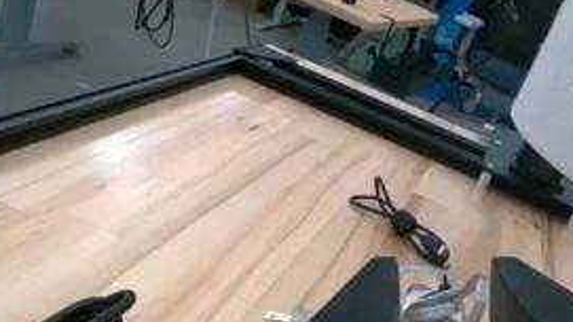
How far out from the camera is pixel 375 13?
6.972 ft

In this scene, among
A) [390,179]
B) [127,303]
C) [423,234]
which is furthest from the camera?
[390,179]

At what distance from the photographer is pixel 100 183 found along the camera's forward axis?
1.662 feet

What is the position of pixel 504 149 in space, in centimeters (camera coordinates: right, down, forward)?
(27.1, -1.5, 82.2)

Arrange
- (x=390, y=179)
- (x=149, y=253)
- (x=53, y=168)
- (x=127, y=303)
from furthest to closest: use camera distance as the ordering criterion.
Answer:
(x=390, y=179) > (x=53, y=168) > (x=149, y=253) > (x=127, y=303)

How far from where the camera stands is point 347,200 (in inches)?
24.27

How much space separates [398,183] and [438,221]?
0.237 feet

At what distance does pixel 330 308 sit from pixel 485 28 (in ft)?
12.849

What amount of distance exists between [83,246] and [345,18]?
5.490ft

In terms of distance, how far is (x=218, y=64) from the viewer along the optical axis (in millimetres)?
799

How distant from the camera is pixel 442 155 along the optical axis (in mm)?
788

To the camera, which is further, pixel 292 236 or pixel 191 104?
pixel 191 104

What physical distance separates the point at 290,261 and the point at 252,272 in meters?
0.037

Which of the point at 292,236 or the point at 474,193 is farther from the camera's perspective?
the point at 474,193

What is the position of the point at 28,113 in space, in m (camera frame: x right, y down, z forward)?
(-0.188, -0.035, 0.540)

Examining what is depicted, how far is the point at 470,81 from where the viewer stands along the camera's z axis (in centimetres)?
362.4

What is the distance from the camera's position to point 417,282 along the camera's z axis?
50.4cm

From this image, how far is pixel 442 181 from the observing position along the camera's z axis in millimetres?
745

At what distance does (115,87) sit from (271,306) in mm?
297

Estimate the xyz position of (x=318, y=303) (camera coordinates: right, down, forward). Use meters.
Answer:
(0.022, 0.094, 0.452)

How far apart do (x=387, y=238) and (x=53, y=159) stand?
26.3 cm

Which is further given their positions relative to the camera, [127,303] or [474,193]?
[474,193]

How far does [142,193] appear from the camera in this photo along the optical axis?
1.670ft
